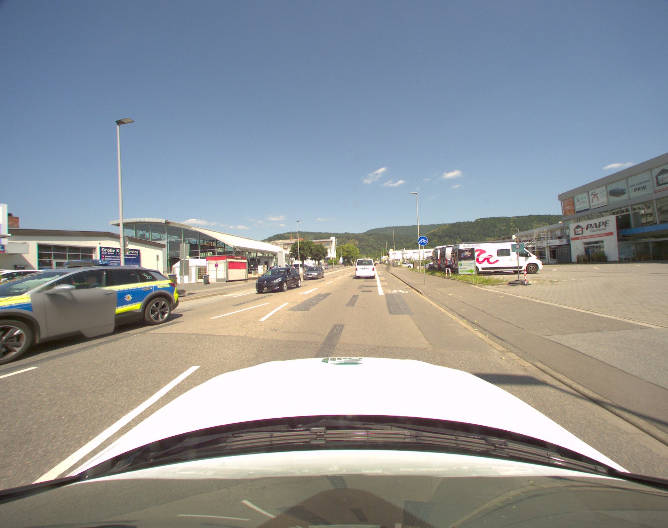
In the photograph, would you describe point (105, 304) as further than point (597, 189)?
No

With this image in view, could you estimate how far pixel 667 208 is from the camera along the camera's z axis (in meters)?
30.8

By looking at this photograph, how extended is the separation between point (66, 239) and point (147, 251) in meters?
7.48

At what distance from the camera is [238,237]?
169 feet

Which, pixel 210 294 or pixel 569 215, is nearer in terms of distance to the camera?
pixel 210 294

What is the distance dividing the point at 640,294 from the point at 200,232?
4410 cm

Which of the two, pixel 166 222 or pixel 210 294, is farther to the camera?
pixel 166 222

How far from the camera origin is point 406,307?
8.84m

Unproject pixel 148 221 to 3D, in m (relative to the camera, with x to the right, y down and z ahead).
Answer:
(-30.83, -6.57, 40.46)

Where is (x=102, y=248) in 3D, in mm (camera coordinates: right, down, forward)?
(-22944, -1384, 24305)

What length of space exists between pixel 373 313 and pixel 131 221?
48.7 m

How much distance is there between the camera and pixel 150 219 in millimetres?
40270

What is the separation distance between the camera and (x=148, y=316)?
647cm

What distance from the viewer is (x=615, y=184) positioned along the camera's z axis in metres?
30.8

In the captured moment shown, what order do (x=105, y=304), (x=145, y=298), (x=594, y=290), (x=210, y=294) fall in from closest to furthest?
1. (x=105, y=304)
2. (x=145, y=298)
3. (x=594, y=290)
4. (x=210, y=294)

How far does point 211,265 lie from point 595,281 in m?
29.3

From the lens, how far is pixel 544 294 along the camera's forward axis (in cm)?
904

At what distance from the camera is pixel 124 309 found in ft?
19.9

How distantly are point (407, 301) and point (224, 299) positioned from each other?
9.18m

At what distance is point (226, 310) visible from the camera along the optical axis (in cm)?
895

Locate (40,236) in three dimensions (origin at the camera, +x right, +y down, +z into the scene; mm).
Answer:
(-23557, -2050, 19762)

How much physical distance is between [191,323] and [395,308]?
6.34 meters

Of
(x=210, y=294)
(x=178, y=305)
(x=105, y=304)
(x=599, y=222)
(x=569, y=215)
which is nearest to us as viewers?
(x=105, y=304)
